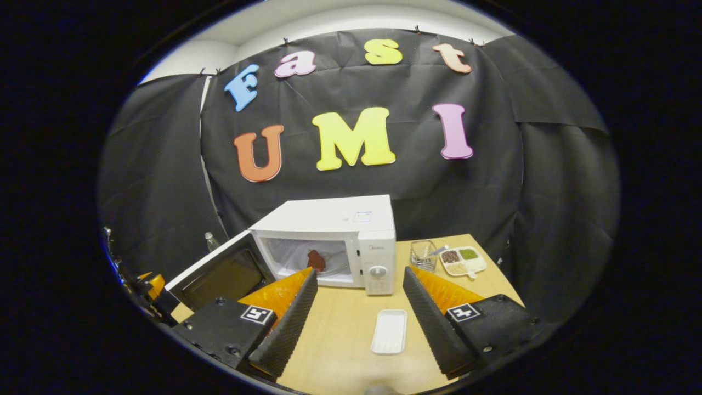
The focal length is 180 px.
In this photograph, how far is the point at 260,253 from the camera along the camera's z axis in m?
0.434

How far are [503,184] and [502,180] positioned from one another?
1.00 inches

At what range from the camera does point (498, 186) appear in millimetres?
683

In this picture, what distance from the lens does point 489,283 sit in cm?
37.1

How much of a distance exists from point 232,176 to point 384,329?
1061mm

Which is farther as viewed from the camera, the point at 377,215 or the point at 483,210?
the point at 483,210

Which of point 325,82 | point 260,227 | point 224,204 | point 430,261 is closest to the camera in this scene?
point 260,227

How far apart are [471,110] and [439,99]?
174 mm

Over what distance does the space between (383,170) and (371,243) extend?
50.3 cm

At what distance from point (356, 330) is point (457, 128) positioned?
933 mm

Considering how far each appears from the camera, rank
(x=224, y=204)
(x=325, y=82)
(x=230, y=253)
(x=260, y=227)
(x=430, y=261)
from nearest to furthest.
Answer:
(x=230, y=253) < (x=260, y=227) < (x=430, y=261) < (x=325, y=82) < (x=224, y=204)

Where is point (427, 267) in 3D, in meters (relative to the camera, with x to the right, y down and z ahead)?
(0.247, 0.250, 0.513)

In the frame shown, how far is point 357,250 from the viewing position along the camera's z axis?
39.7 centimetres

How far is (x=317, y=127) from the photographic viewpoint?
0.755m

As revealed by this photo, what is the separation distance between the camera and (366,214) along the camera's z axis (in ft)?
1.581

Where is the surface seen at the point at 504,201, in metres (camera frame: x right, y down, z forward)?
(0.822, -0.003, 0.697)

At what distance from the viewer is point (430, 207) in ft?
2.563

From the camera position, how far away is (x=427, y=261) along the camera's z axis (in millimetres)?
517

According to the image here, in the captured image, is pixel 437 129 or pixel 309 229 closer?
pixel 309 229

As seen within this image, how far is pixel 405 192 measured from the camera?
777 mm

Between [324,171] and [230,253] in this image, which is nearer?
[230,253]

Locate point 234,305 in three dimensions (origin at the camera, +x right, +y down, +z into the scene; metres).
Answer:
(-0.067, 0.066, 0.064)

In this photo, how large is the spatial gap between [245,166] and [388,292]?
3.051ft
